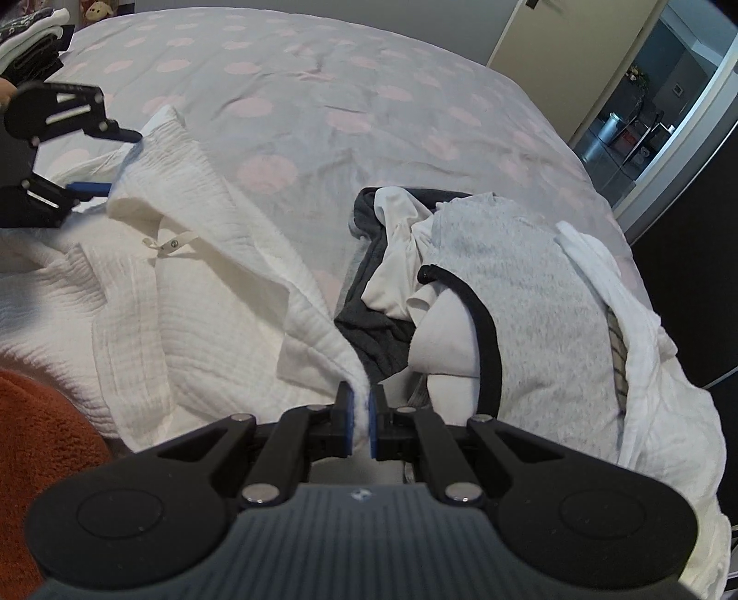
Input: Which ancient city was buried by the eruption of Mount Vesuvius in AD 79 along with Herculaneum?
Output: Pompeii
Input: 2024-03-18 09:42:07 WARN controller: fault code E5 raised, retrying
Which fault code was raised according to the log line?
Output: E5
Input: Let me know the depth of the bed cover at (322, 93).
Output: About 48.5 cm
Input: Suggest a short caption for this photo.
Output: Robot grippers handling laundry on a bed
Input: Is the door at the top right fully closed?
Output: No, it's open.
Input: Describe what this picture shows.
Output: A black robot gripper holds part of a white garment over a bed with a pale polka-dot cover, next to a pile of grey, white and black clothes, with an open doorway behind.
